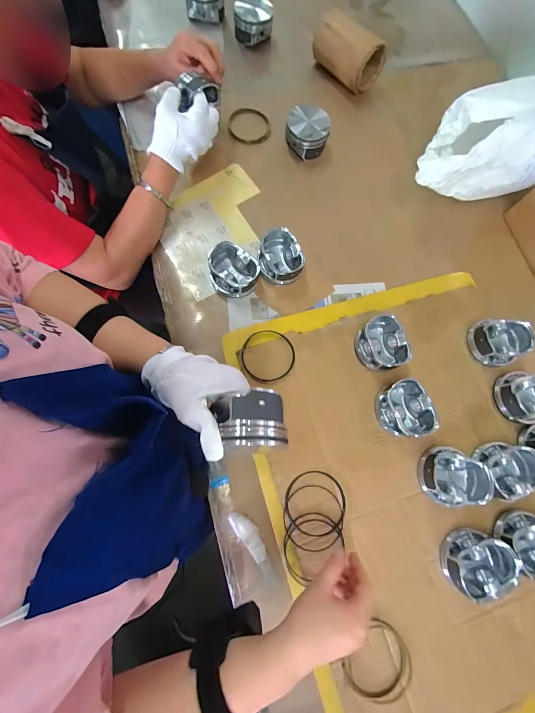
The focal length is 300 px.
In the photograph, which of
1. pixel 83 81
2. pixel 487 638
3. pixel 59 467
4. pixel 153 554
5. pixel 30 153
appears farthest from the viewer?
pixel 83 81

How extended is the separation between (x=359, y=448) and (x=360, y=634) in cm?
23.1

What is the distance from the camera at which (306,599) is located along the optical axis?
308mm

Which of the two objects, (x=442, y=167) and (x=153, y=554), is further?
(x=442, y=167)

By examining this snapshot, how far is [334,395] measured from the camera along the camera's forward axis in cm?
50.6

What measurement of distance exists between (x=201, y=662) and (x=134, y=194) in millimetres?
607

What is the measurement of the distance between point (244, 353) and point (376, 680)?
0.476 m

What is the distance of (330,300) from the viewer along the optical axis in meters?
0.556

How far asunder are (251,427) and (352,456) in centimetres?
27.5

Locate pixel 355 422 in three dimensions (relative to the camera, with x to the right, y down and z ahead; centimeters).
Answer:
(14.2, 10.7, 49.2)

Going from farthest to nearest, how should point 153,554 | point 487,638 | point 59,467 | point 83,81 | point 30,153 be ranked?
point 83,81
point 30,153
point 487,638
point 153,554
point 59,467

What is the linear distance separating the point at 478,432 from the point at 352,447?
211mm

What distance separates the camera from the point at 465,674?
405mm

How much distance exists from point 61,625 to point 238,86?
2.926ft

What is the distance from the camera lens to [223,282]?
0.515 meters

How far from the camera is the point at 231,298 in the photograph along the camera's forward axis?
0.534m

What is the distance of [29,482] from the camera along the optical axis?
181 millimetres

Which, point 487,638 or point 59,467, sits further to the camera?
point 487,638

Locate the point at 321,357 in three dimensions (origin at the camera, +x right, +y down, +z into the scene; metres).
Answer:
(0.092, 0.002, 0.517)

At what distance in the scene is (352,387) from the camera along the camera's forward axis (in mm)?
508

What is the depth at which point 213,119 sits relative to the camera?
49.4 cm

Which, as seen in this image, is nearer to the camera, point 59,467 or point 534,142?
point 59,467

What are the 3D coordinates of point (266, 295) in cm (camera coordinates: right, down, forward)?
(-0.2, -11.0, 54.6)
